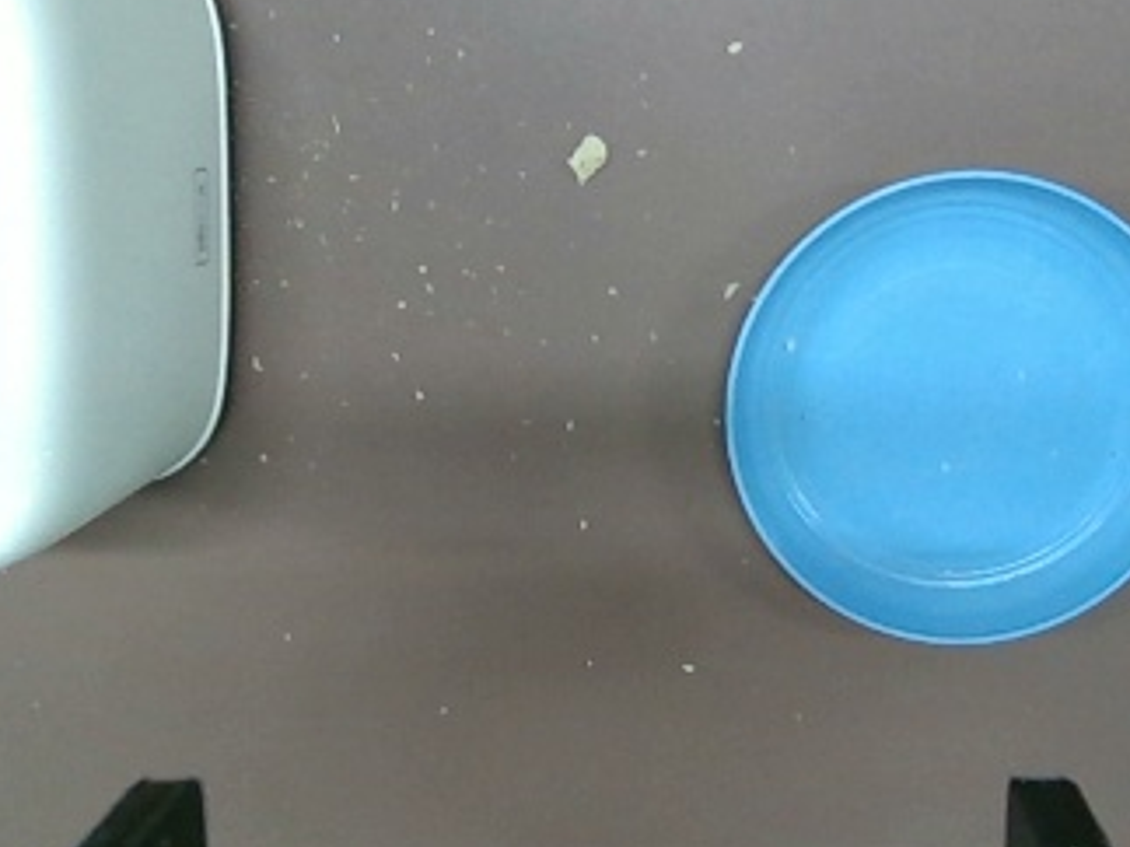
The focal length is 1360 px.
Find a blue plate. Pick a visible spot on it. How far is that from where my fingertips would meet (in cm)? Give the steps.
Where the fingertips would meet: pixel (611, 807), depth ≈ 16.4 cm
Blue plate: pixel (970, 365), depth ≈ 57.1 cm
Ahead = object depth − fingertip depth = 57.1 − 16.4 = 40.7 cm
Right of the fingertips ≈ 12.5 cm
Down from the fingertips ≈ -3.2 cm
Distance = √(ahead² + right² + down²) = √(40.7² + 12.5² + (-3.2)²) = 42.7 cm
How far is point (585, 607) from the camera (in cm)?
59.2
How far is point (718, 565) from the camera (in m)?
0.589
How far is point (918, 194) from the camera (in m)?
0.553
